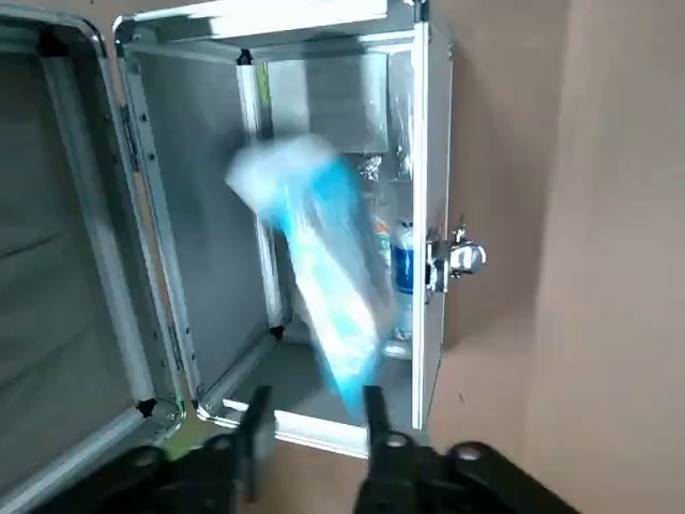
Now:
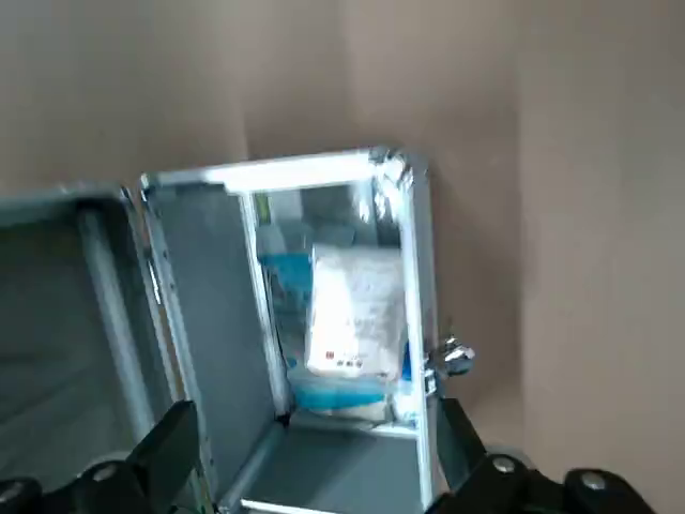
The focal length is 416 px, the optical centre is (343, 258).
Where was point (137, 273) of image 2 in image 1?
[112, 133]
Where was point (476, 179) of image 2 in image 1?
[515, 62]
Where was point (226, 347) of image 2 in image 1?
[215, 240]
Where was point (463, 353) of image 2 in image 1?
[473, 250]
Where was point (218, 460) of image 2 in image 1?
[201, 357]
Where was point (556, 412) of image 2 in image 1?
[570, 343]
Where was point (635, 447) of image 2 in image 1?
[653, 386]
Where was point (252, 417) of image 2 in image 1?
[241, 321]
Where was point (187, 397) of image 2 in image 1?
[167, 284]
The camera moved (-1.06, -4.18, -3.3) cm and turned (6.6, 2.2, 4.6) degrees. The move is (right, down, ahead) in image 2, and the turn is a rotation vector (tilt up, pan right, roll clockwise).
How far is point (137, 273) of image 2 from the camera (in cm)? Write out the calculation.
In image 1: (112, 133)
Lens distortion: small
Corrected for the turn = (112, 133) rotated by (-6.6, -2.2, -4.6) degrees = (89, 201)
Parallax in y = 201 - 273 = -72 px
Pixels from centre = 201 - 258 = -57 px
Depth = (focal length * move down - pixels from centre * move ahead) / parallax = (416 * (-4.18) - (-57) * (-3.3)) / (-72) = (-1738.88 - 188.1) / (-72) = -1926.98 / (-72) = 26.8 cm
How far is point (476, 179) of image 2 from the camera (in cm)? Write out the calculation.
In image 1: (515, 62)
Lens distortion: small
Corrected for the turn = (515, 62) rotated by (-6.6, -2.2, -4.6) degrees = (476, 108)
Parallax in y = 108 - 179 = -71 px
Pixels from centre = 108 - 258 = -150 px
Depth = (focal length * move down - pixels from centre * move ahead) / parallax = (416 * (-4.18) - (-150) * (-3.3)) / (-71) = (-1738.88 - 495) / (-71) = -2233.88 / (-71) = 31.5 cm
